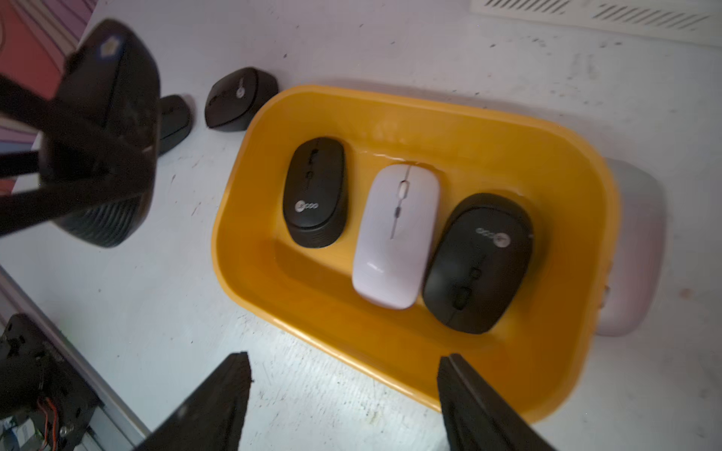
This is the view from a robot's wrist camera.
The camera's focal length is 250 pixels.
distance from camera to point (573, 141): 0.14 meters
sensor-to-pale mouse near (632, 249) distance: 0.18 meters
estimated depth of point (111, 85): 0.11 meters
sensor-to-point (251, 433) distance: 0.24 meters
